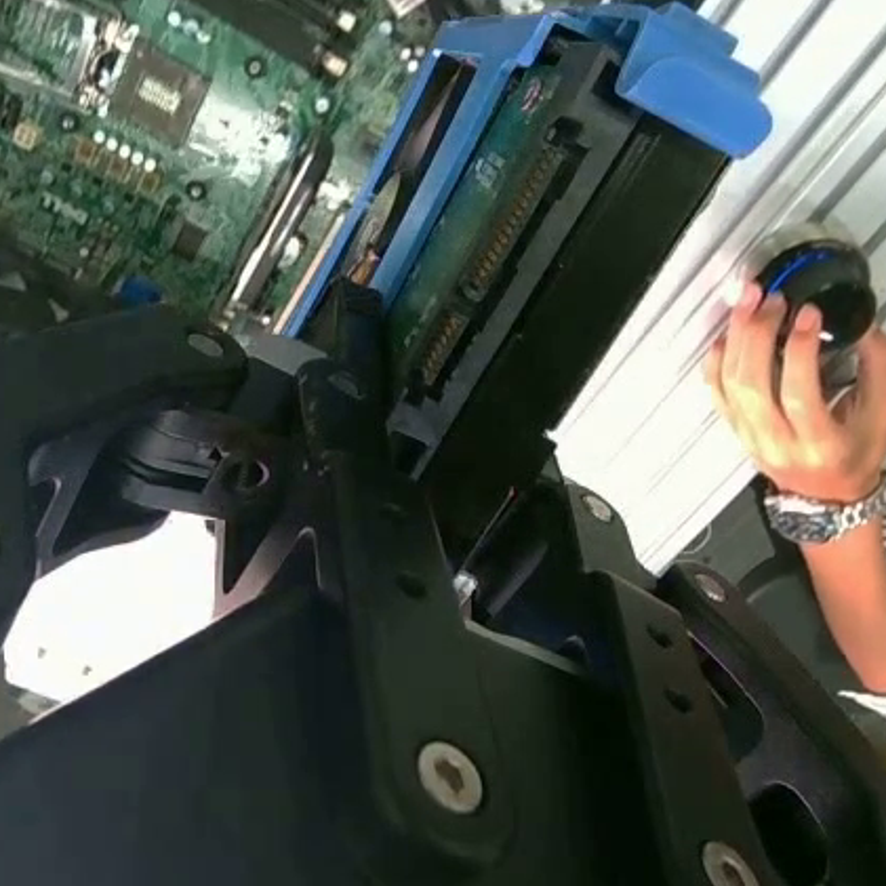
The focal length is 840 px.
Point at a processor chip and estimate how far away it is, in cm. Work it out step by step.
Position in the image: (160, 93)
Opposite edges: (122, 74), (197, 114)
Apparent size = sqrt((197 - 122)^2 + (114 - 74)^2) = 85 px
Physical size: about 4.2 cm
Depth = focal length * physical size / apparent size = 840 * 4.2 / 85 = 41.5 cm
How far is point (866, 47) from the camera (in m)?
0.43
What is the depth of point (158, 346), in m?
0.10
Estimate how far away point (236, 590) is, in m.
0.10
